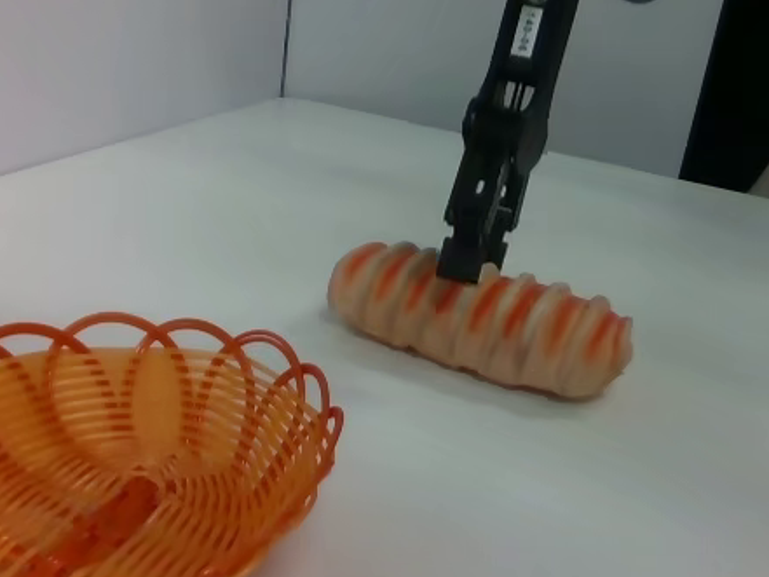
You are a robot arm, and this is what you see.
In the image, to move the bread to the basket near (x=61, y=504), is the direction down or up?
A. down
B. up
A.
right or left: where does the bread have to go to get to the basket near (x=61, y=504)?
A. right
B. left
B.
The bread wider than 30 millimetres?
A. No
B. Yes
B.
